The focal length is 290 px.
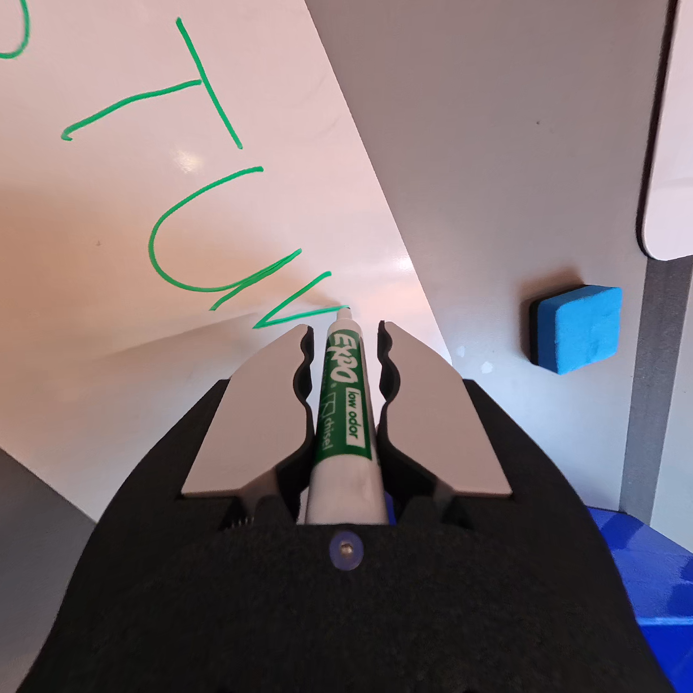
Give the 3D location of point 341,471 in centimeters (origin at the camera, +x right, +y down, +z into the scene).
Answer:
(-0.1, 2.9, 6.7)

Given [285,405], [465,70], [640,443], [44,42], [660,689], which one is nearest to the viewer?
[660,689]

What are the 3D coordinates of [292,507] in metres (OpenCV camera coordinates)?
(-0.032, 0.097, 0.175)

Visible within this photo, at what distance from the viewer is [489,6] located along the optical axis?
0.14 meters

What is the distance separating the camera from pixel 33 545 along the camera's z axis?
0.530 ft

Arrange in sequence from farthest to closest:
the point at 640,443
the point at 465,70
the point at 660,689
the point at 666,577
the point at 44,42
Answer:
the point at 640,443 → the point at 666,577 → the point at 465,70 → the point at 44,42 → the point at 660,689

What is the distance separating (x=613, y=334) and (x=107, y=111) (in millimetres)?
300

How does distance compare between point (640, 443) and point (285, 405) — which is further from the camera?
point (640, 443)

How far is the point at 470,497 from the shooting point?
0.202ft

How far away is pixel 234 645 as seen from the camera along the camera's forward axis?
4.0cm

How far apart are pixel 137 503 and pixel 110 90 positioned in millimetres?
156

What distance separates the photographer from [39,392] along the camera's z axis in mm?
141

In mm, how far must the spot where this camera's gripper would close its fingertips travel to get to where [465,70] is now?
145

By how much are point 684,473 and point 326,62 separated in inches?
18.88

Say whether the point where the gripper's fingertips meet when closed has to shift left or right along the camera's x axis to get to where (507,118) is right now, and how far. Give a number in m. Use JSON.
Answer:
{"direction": "right", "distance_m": 0.088}

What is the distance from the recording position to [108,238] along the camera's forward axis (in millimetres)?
131

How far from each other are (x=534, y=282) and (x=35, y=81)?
0.26 meters

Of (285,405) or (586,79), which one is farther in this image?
(586,79)

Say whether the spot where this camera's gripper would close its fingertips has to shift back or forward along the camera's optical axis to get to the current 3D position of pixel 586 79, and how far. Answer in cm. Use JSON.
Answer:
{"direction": "forward", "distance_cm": 1.9}

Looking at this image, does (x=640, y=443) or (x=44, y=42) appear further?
(x=640, y=443)

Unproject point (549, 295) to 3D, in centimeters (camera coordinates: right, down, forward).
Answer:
(13.9, -3.5, 19.9)

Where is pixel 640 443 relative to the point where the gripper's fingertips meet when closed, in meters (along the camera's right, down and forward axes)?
(0.275, 0.099, 0.127)

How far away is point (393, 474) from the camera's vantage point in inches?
2.83

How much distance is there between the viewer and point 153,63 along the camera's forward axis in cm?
11.8

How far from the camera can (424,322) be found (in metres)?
0.18

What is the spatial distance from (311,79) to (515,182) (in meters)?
0.12

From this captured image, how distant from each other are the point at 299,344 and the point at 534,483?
0.08m
